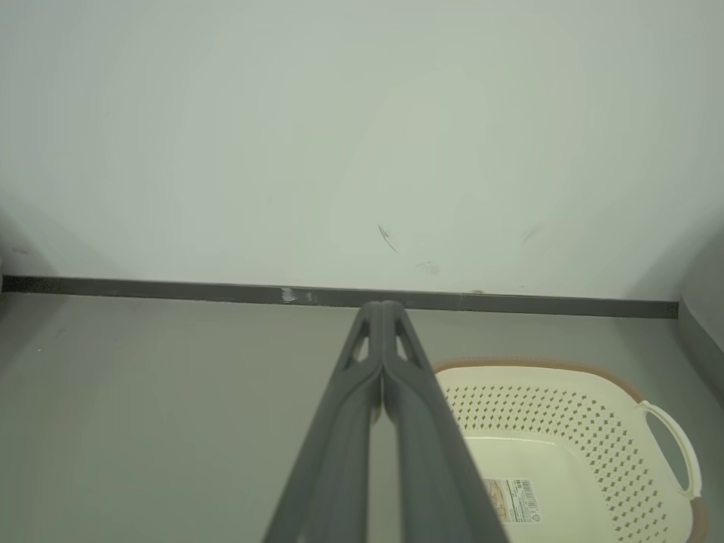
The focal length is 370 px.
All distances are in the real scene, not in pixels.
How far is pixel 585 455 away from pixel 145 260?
0.839 metres

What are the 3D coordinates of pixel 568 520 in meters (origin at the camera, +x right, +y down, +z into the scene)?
(0.260, 0.316, 0.445)

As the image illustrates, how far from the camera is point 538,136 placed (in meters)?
0.526

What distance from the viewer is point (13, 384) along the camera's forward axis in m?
0.635

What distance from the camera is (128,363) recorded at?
2.202 feet

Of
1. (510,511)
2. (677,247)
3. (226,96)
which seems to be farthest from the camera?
(677,247)

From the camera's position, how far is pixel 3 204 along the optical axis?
2.308ft

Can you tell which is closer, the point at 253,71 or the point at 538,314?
the point at 253,71

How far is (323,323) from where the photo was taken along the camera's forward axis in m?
0.735

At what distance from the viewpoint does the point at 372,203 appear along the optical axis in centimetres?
63.0

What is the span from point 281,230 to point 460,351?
394 mm

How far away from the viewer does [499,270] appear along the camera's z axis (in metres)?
0.699

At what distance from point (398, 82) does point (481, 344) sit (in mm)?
472

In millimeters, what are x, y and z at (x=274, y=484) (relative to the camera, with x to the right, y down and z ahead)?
(-116, 288, 508)

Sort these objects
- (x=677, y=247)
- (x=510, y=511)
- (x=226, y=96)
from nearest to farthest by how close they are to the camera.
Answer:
(x=510, y=511) → (x=226, y=96) → (x=677, y=247)

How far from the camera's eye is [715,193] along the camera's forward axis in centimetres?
54.7

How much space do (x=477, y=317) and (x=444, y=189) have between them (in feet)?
0.929

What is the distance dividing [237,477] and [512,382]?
39.5 cm

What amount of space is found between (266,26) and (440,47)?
22.9cm

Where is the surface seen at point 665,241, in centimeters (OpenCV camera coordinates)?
(54.6, -5.3, 61.7)

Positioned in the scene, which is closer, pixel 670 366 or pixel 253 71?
pixel 253 71

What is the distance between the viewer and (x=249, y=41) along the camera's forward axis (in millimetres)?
489
